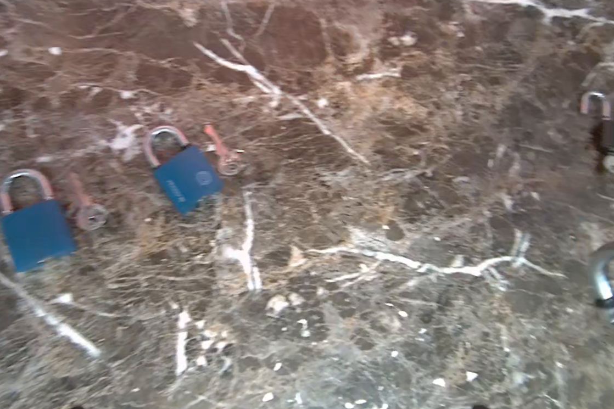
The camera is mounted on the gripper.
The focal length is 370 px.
- Pulling the blue padlock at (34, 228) toward the side edge of the photo it's closest to: right or left?
[1] left
[2] right
- [1] left
- Swinging the camera to the right, is the blue padlock lost from view earlier or later than the middle of the current shot?
[1] earlier
[2] later
- [1] earlier
